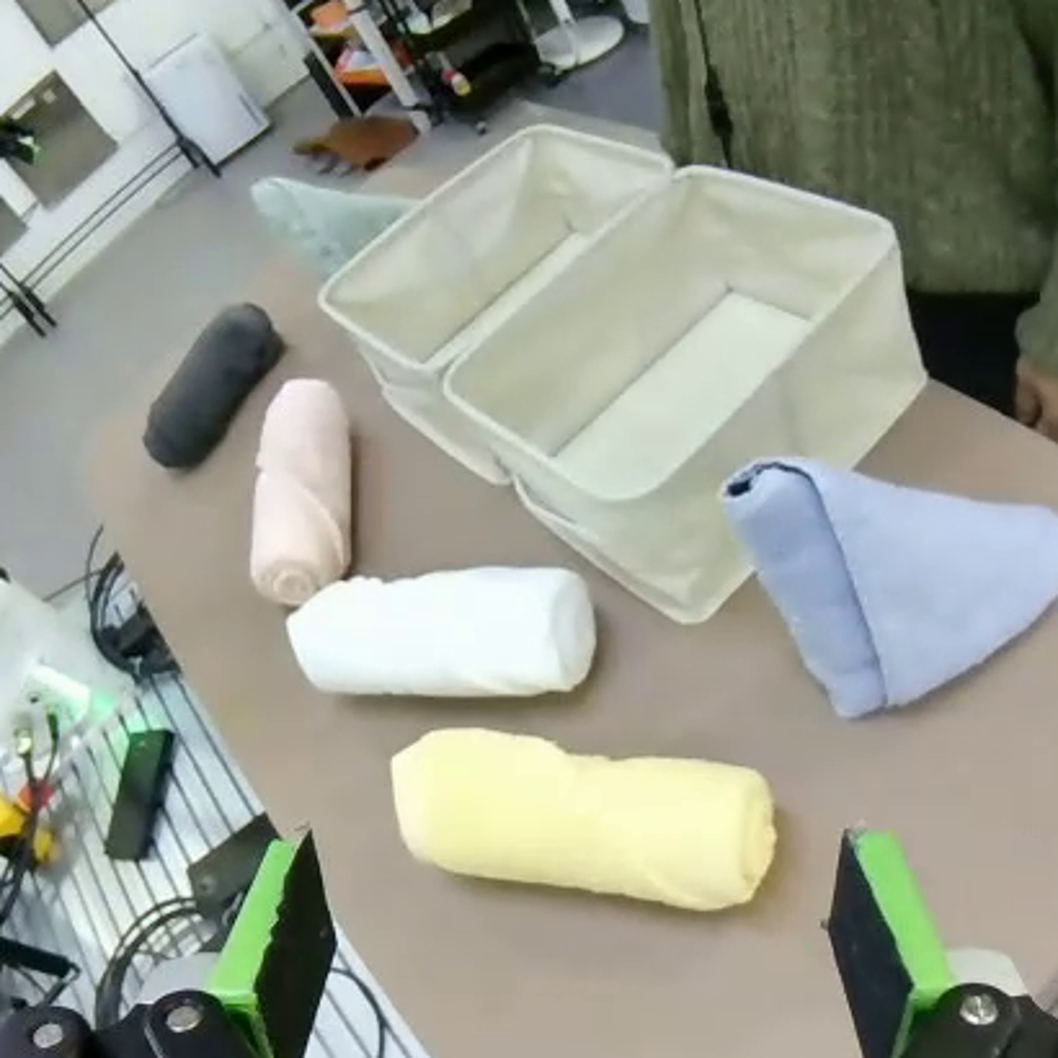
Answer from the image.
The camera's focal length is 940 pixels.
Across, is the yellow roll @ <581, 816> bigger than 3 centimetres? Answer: Yep.
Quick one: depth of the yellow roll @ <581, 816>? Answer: 51.7 centimetres or so.
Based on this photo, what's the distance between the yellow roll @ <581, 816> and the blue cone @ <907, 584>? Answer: They're about 22.1 centimetres apart.
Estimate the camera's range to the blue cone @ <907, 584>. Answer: Roughly 48.4 centimetres.
